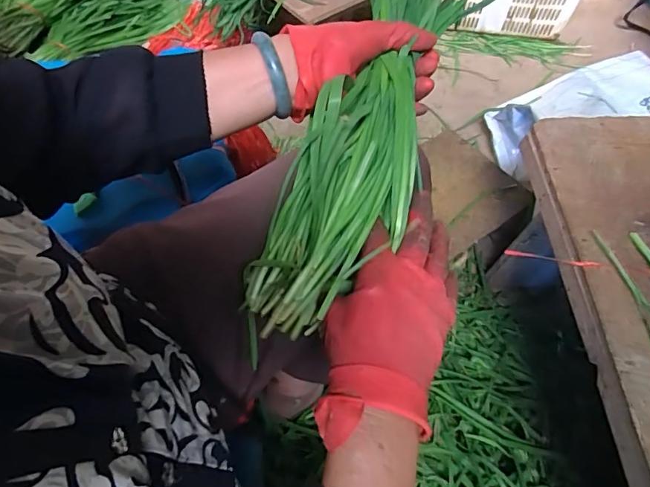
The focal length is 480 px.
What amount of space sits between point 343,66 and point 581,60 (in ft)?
3.811

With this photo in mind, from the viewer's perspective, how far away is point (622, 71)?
1242 mm

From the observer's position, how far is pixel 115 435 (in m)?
0.236

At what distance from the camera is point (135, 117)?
0.345 m

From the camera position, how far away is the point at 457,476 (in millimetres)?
598

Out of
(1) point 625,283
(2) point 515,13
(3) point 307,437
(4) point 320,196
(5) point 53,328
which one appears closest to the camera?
(5) point 53,328

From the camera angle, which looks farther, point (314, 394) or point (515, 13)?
point (515, 13)

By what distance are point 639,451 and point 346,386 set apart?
32.3 centimetres

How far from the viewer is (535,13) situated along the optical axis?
4.064 feet

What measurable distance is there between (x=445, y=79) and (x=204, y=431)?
44.49 inches

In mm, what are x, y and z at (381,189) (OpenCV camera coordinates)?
(43, -44, 370)

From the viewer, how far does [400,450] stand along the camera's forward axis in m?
0.298

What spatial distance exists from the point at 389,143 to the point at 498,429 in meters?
0.461

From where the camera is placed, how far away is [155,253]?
0.449m

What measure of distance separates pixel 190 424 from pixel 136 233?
218 millimetres

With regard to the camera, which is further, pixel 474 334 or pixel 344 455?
pixel 474 334

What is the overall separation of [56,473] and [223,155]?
553mm

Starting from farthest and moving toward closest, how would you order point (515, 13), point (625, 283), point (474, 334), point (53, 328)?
point (515, 13), point (474, 334), point (625, 283), point (53, 328)

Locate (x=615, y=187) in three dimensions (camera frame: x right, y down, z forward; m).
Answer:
(0.358, -0.072, 0.604)

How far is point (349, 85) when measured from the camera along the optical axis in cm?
39.0

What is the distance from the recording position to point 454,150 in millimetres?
932

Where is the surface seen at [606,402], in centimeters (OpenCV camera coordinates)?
(27.8, 15.4, 50.7)

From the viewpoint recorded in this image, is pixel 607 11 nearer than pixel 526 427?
No
